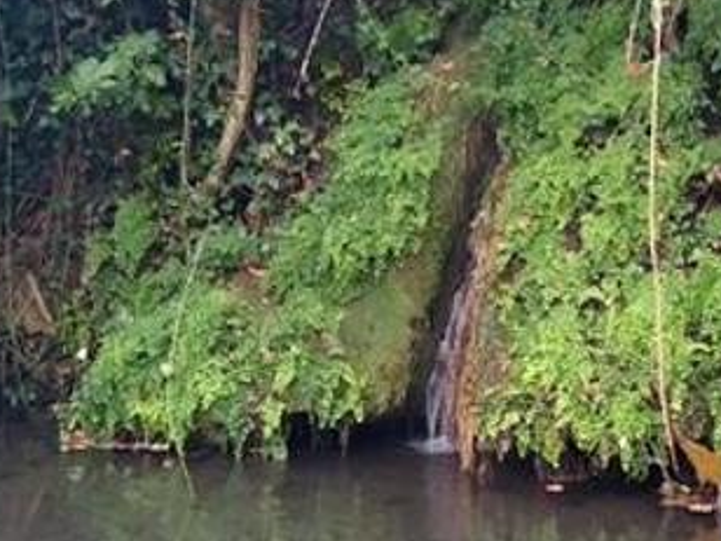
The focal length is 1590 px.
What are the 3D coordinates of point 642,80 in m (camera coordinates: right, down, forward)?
(1.29, -0.87, 7.22)

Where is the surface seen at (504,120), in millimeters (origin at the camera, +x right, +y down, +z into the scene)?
(697, -724, 7643)

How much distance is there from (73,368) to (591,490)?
3.32m

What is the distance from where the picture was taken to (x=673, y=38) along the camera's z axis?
7252mm

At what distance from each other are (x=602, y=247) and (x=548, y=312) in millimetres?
369

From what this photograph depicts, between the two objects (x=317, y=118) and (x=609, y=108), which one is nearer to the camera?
(x=609, y=108)

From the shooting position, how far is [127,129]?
8.90m

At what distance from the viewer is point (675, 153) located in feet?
22.7

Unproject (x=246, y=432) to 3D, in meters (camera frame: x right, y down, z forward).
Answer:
(-0.53, 0.76, 7.54)

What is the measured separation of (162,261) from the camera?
28.3ft

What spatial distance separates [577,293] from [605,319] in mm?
199

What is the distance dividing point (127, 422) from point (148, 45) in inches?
80.3

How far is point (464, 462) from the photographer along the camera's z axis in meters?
7.23

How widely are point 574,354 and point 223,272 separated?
7.45 feet

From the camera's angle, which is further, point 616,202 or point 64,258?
point 64,258

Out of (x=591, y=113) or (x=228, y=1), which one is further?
(x=228, y=1)

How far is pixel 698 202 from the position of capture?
6880mm

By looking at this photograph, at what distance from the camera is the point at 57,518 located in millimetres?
6684

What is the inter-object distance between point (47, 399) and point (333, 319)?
7.31 feet

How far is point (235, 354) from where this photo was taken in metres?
7.62

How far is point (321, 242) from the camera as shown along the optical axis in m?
7.76
